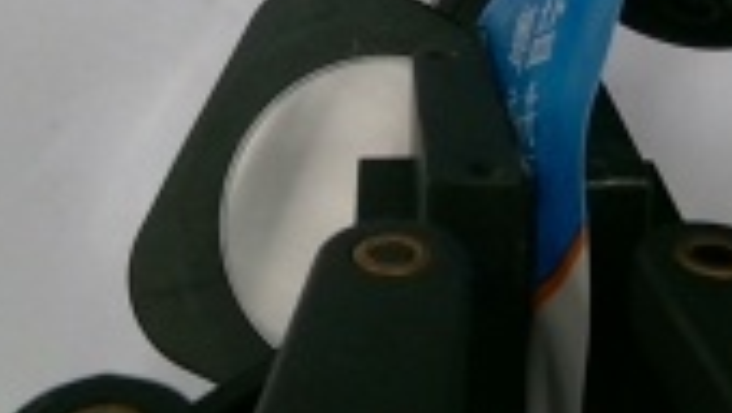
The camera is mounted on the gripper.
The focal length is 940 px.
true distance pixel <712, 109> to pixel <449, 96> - 179 mm
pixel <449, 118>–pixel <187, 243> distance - 74 mm
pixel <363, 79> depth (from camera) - 162 mm
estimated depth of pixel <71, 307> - 235 mm
